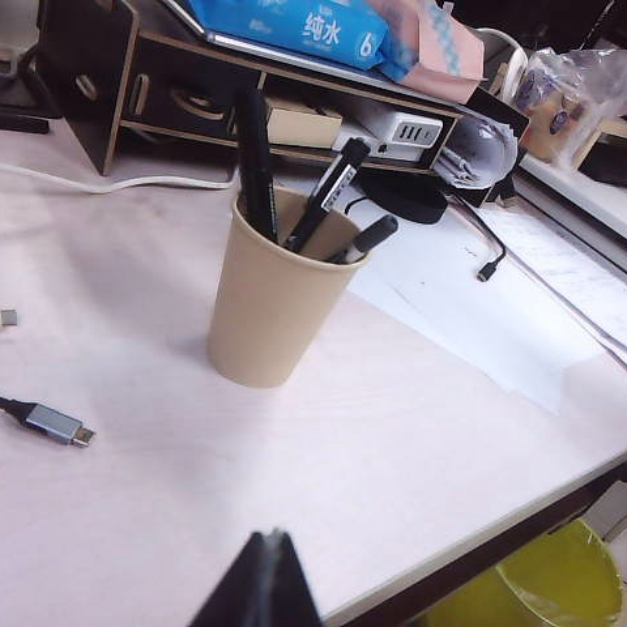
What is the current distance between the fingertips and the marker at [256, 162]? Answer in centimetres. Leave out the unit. 22.4
